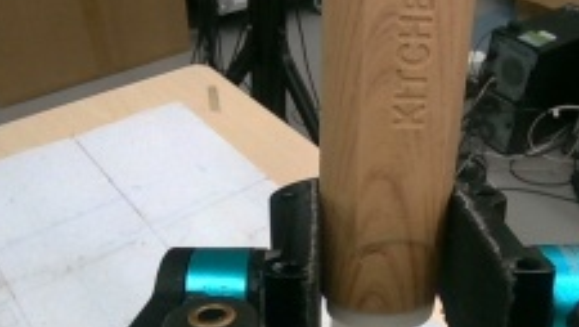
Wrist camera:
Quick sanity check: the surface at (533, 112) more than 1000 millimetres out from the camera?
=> Yes.
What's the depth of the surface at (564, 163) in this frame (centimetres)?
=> 167.1 centimetres.
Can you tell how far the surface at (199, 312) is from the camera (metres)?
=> 0.070 metres.
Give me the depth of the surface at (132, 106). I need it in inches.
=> 28.6 inches.
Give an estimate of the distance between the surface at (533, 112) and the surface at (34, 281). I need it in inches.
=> 59.2 inches.
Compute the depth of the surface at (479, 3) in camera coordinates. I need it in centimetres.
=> 267.6 centimetres.
